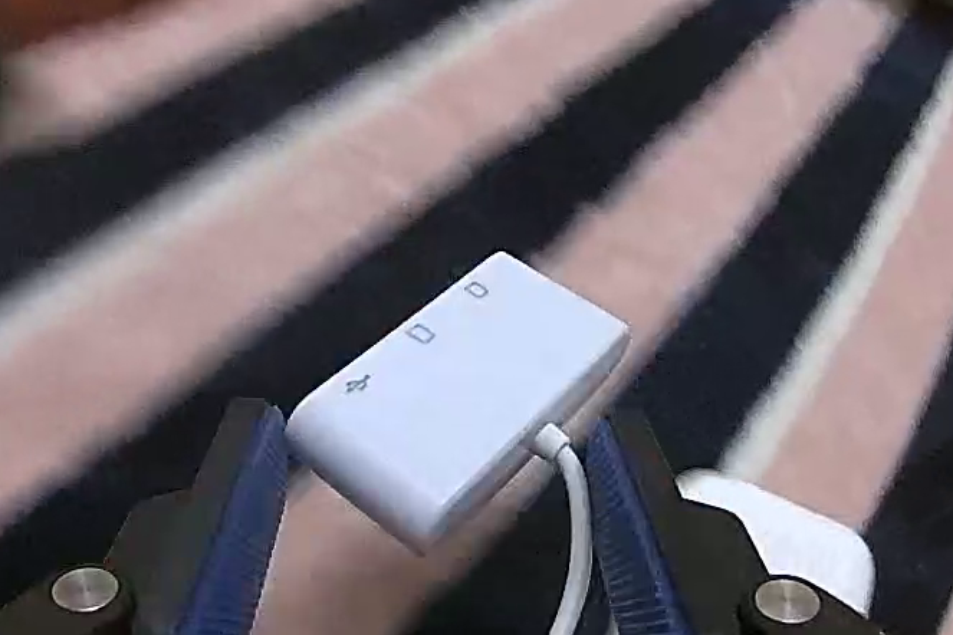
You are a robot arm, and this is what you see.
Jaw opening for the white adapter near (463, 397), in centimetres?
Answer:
about 2.7 cm
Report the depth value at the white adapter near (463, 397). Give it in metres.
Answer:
about 0.117 m
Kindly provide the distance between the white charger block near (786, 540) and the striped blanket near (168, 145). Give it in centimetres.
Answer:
about 16.8 cm
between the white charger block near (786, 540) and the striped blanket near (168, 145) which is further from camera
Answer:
the striped blanket
